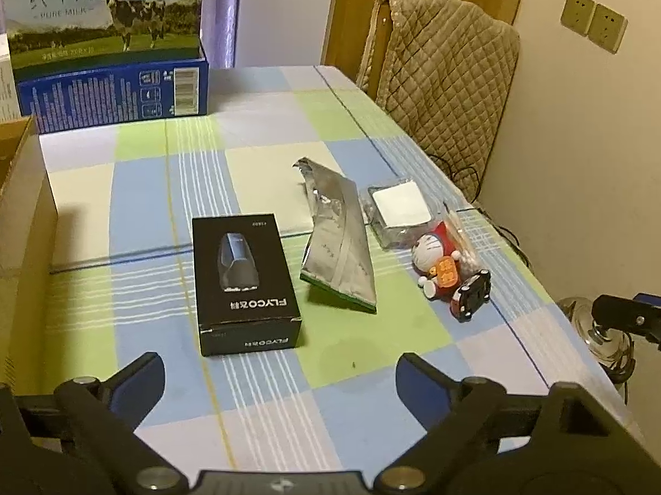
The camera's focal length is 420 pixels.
Q: What gripper opening do I need for the black box @ (247, 310)?
A) 0.040m
B) 0.147m
C) 0.283m
D) 0.077m
A: D
Q: Depth-wise, the blue box @ (141, 90) or the black box @ (247, 310): which comes first?
A) the blue box
B) the black box
A: B
